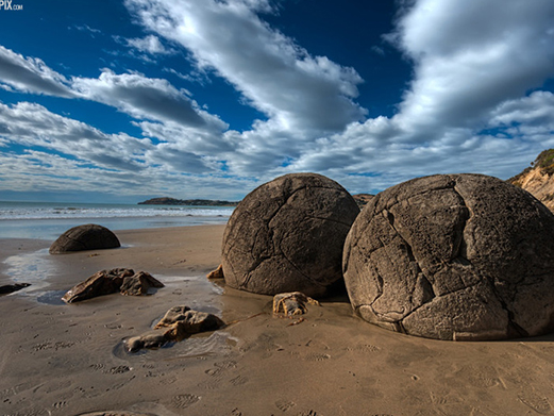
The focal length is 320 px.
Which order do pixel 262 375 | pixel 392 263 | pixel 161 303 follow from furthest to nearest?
1. pixel 161 303
2. pixel 392 263
3. pixel 262 375

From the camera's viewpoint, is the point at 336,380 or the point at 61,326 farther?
the point at 61,326

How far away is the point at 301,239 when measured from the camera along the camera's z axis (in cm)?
491

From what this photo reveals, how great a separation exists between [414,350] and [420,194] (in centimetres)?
164

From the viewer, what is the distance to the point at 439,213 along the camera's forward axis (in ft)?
10.8

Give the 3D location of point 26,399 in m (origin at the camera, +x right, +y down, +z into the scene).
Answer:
(-1.90, 1.46, 2.64)

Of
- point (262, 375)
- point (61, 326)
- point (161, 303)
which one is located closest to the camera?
point (262, 375)

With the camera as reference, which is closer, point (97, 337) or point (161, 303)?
point (97, 337)

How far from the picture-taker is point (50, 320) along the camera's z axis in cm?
443

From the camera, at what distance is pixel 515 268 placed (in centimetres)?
303

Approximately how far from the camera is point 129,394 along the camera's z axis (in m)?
2.64

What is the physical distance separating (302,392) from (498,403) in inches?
55.3

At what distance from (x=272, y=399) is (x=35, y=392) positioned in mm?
1895

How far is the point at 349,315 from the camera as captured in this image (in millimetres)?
4201

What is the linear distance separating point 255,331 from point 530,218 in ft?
10.6

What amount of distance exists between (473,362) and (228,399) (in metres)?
2.11

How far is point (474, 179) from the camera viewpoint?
3.58m

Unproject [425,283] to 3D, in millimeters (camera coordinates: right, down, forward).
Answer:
(1565, 791, 3284)

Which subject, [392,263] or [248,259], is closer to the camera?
[392,263]

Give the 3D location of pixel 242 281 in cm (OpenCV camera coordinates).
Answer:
(-54, 122, 543)

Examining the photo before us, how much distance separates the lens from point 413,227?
3.42m

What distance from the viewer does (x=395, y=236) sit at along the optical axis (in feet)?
11.7

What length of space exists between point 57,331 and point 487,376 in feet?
14.9
